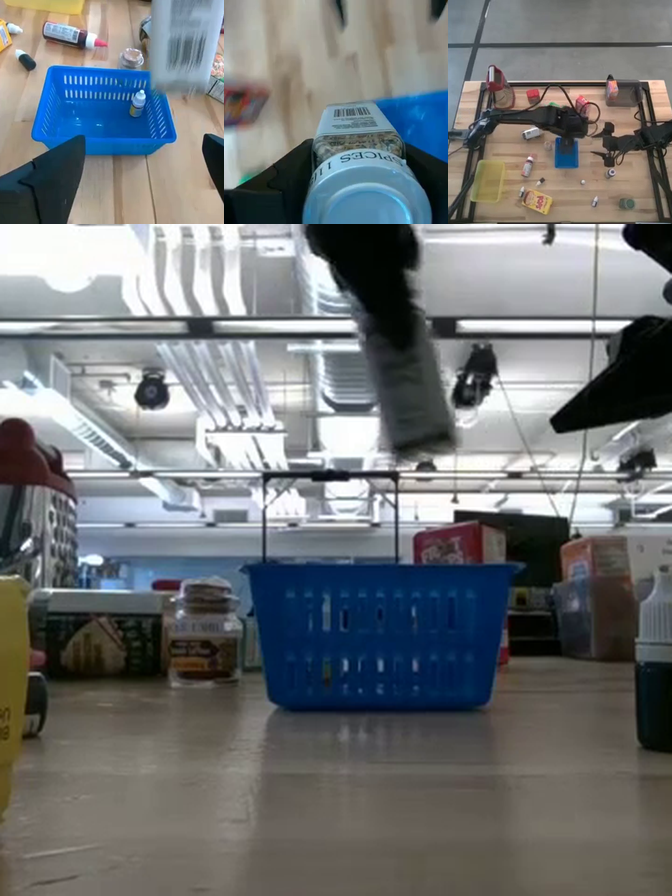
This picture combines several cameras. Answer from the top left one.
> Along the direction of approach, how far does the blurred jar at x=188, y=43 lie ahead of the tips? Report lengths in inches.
Around 2.1 inches forward.
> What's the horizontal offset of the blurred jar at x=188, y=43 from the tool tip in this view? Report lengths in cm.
Close to 3.0 centimeters to the right.
